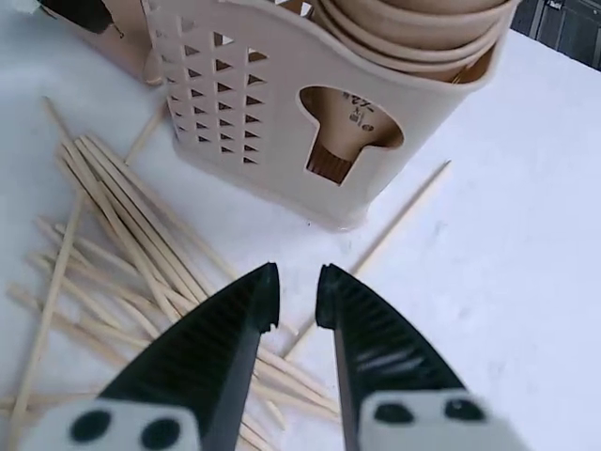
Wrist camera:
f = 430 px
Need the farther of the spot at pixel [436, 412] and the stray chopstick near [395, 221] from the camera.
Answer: the stray chopstick near [395, 221]
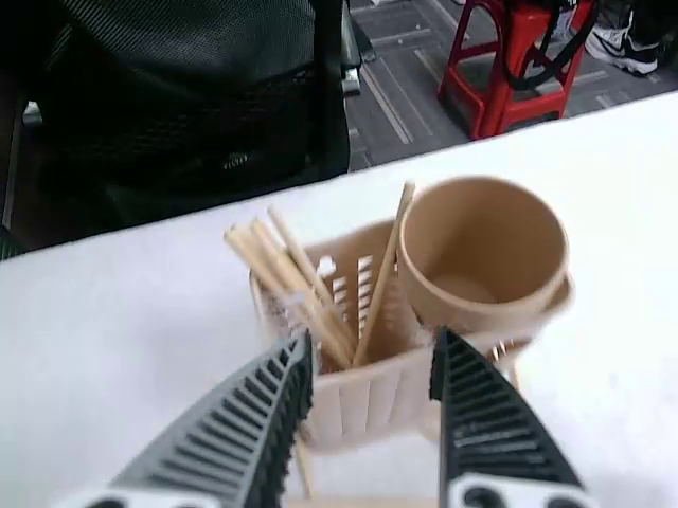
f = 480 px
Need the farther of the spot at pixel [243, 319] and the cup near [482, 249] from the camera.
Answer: the spot at pixel [243, 319]
